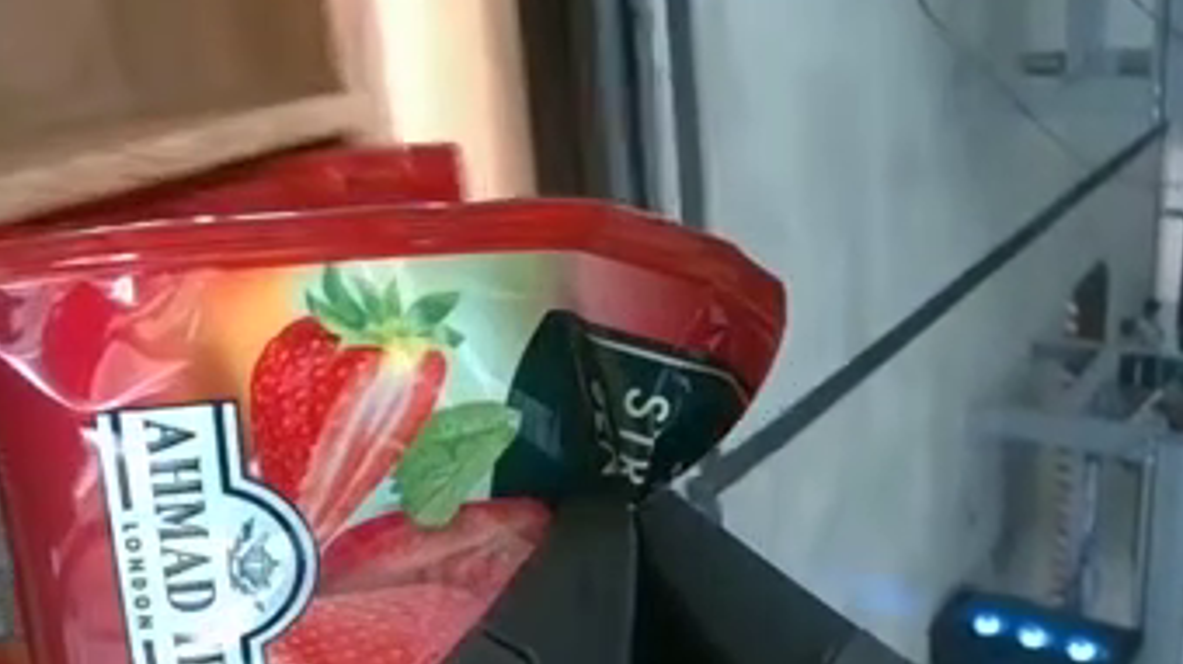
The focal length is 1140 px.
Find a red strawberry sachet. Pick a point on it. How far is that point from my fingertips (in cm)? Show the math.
Where the fingertips would meet: at (630, 523), depth ≈ 10.9 cm
Red strawberry sachet: at (419, 370), depth ≈ 10.6 cm
Ahead = object depth − fingertip depth = 10.6 − 10.9 = -0.3 cm
Right of the fingertips ≈ -2.0 cm
Down from the fingertips ≈ -1.5 cm
Distance = √(ahead² + right² + down²) = √((-0.3)² + (-2.0)² + (-1.5)²) = 2.5 cm
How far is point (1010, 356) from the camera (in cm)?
326.2
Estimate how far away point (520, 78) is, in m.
0.231
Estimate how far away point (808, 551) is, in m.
2.380
